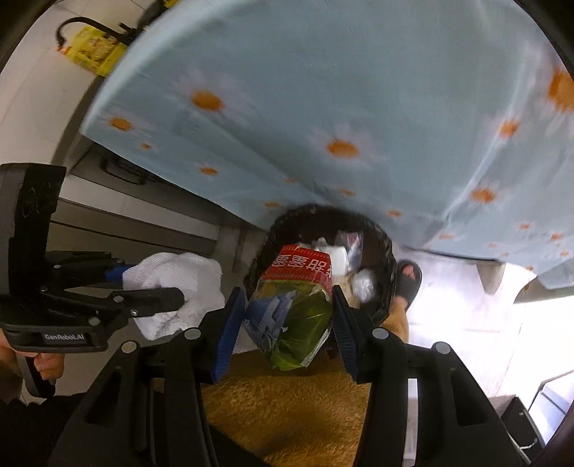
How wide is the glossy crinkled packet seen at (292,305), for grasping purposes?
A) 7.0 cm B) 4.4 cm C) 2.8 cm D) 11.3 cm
B)
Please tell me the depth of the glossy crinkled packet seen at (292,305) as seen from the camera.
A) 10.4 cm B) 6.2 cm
A)
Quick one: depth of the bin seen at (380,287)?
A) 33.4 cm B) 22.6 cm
A)
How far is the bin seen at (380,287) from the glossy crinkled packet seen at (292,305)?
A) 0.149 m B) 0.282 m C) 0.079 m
B)
